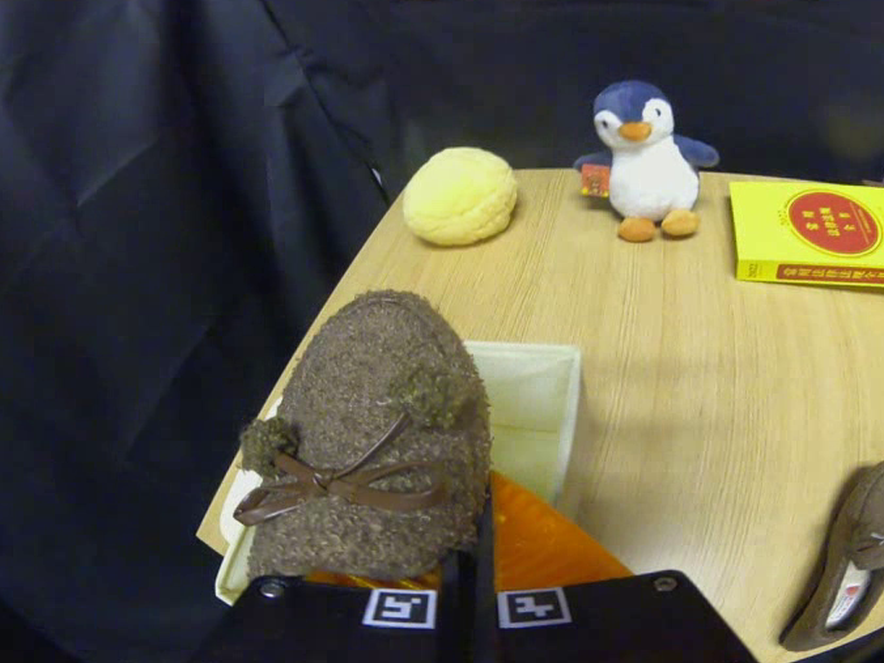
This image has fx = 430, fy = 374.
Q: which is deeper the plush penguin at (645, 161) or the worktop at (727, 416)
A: the plush penguin
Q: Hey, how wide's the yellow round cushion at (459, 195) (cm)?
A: ~15.9 cm
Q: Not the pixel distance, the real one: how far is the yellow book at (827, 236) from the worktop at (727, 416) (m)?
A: ~0.281 m
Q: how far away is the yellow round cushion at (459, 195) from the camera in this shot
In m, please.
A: ~0.536 m
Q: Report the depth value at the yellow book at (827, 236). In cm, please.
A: ~36.7 cm
